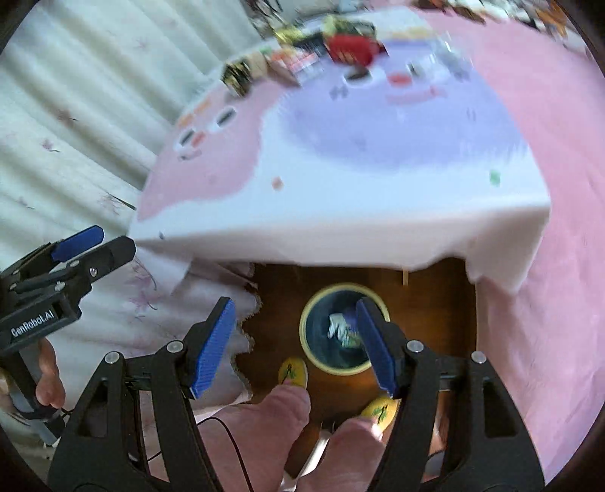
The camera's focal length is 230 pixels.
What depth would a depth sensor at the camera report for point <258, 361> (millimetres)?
Roughly 803 millimeters.
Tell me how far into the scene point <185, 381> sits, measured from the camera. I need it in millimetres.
Roughly 60 millimeters.
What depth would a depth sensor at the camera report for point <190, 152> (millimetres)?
Roughly 384 millimeters.
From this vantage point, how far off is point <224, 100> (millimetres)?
Roughly 423 millimeters.
